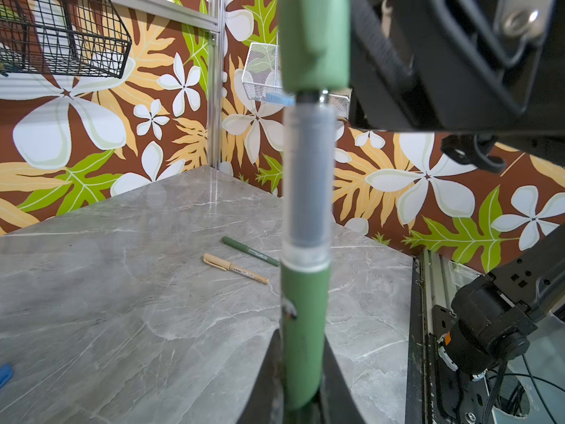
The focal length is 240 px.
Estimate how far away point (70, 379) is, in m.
0.278
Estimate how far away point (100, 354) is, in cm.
30.5
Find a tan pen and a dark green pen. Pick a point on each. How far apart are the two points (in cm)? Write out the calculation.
Tan pen: pixel (217, 262), depth ≈ 46.1 cm
Dark green pen: pixel (236, 245), depth ≈ 51.4 cm
Offset across the image ≈ 3.3 cm
Depth offset = 51.4 - 46.1 = 5.3 cm
Straight-line distance = sqrt(offset across the image^2 + depth offset^2) = sqrt(3.3^2 + 5.3^2) = 6.2 cm
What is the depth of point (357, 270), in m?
0.537
